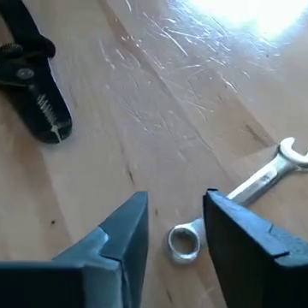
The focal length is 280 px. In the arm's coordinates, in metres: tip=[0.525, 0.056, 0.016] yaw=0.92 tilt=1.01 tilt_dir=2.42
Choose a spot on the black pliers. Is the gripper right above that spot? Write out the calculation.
Black pliers: at (24, 77)
Going straight down, the gripper lands at: (168, 226)
Error right in the picture ≈ -0.083 m
Error up in the picture ≈ 0.080 m
Picture right, in the arm's axes = (cos(yaw), sin(yaw)) = (cos(0.92), sin(0.92)) = (0.606, 0.796)
Picture up, in the arm's axes = (-sin(yaw), cos(yaw)) = (-0.796, 0.606)
Move = error right × picture right + error up × picture up = -0.083 × (0.606, 0.796) + 0.080 × (-0.796, 0.606) = (-0.114, -0.018) m
Goal = tip + move = (0.525, 0.056) + (-0.114, -0.018) = (0.411, 0.038) m
Length of the move = √((-0.114)² + (-0.018)²) = 0.115 m
Lined up (within 0.02 m)? 0.115 ≥ 0.02, so no
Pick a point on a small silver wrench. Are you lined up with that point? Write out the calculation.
Small silver wrench: at (249, 185)
Going straight down, the gripper lands at: (168, 226)
Error right in the picture ≈ 0.044 m
Error up in the picture ≈ 0.026 m
Picture right, in the arm's axes = (cos(yaw), sin(yaw)) = (cos(0.92), sin(0.92)) = (0.606, 0.796)
Picture up, in the arm's axes = (-sin(yaw), cos(yaw)) = (-0.796, 0.606)
Move = error right × picture right + error up × picture up = 0.044 × (0.606, 0.796) + 0.026 × (-0.796, 0.606) = (0.006, 0.051) m
Goal = tip + move = (0.525, 0.056) + (0.006, 0.051) = (0.531, 0.107) m
Length of the move = √(0.006² + 0.051²) = 0.051 m
Lined up (within 0.02 m)? 0.051 ≥ 0.02, so no
